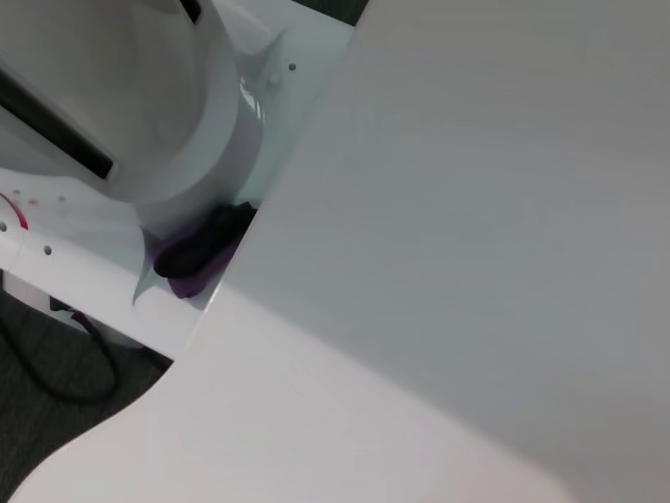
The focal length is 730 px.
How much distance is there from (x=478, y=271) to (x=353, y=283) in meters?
0.036

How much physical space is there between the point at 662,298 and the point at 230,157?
55.2 centimetres

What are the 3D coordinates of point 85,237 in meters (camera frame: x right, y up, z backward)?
(-0.251, 0.014, -0.752)

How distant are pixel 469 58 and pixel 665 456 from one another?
0.124 m

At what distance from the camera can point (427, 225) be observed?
21.2 centimetres

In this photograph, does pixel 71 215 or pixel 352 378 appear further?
pixel 71 215

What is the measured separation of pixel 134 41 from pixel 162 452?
419 mm

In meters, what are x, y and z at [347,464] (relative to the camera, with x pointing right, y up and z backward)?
(0.003, -0.058, -0.200)

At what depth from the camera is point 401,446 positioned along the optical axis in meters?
0.200

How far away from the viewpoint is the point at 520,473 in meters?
0.194

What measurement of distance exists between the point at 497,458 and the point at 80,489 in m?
0.115

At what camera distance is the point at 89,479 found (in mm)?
208

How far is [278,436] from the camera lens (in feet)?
0.670

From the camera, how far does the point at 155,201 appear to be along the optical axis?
67.5cm

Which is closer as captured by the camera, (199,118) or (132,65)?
(132,65)

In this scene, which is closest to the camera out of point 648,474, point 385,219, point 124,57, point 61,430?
point 648,474

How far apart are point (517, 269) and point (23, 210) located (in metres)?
0.669

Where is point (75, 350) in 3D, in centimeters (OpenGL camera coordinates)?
(-35.4, -13.6, -101.9)

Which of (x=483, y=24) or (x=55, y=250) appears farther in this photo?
(x=55, y=250)

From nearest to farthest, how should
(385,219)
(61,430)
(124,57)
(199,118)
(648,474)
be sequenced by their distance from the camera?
(648,474) < (385,219) < (124,57) < (199,118) < (61,430)

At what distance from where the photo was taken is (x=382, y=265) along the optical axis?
21.1 centimetres

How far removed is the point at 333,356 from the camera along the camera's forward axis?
0.680 ft

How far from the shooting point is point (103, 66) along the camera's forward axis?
538mm
